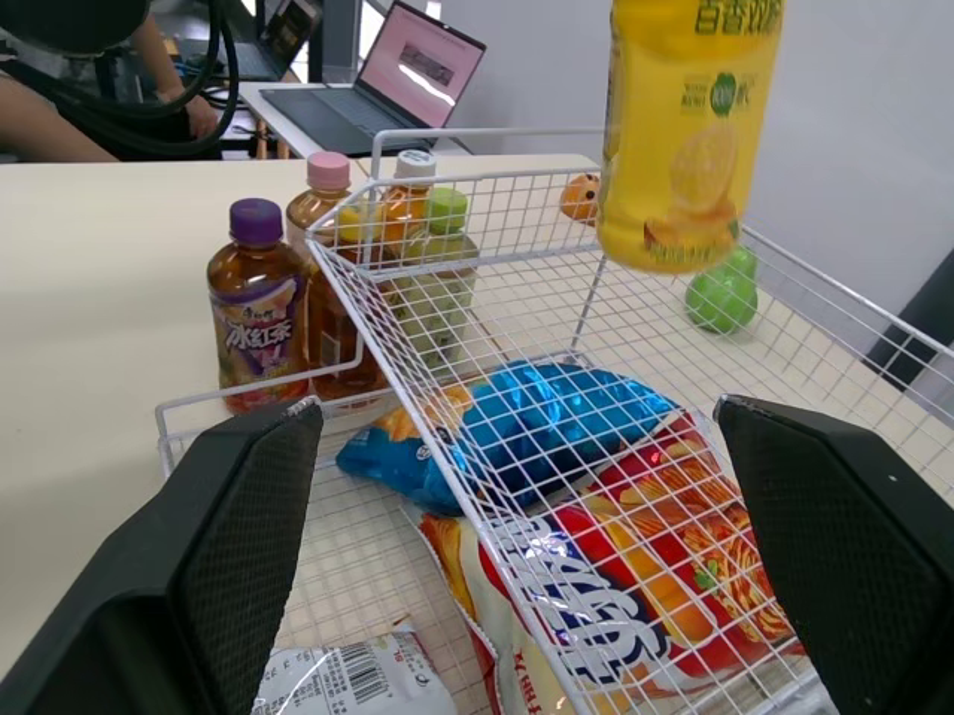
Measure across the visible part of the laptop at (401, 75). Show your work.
Actual size ≈ 35.4 cm
Edge pixels: (311, 136), (463, 34)
Size in the image = √((463 − 311)² + (136 − 34)²) = 183 px
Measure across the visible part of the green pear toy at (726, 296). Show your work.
Actual size ≈ 7.6 cm
Edge pixels: (692, 321), (755, 276)
Size in the image = √((755 − 692)² + (321 − 276)²) = 77 px
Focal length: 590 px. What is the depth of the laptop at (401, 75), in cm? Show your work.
Distance from the camera = focal length × actual size ÷ size in the image = 590 × 35.4 ÷ 183 = 114.1 cm
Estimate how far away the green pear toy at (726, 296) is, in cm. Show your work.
Distance from the camera = focal length × actual size ÷ size in the image = 590 × 7.6 ÷ 77 = 58.2 cm
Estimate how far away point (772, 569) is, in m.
0.087
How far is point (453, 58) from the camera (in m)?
1.122
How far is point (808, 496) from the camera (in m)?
0.077
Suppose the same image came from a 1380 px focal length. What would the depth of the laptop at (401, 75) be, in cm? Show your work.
Distance from the camera = focal length × actual size ÷ size in the image = 1380 × 35.4 ÷ 183 = 267.0 cm
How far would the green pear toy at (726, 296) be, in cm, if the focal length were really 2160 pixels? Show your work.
Distance from the camera = focal length × actual size ÷ size in the image = 2160 × 7.6 ÷ 77 = 213.2 cm
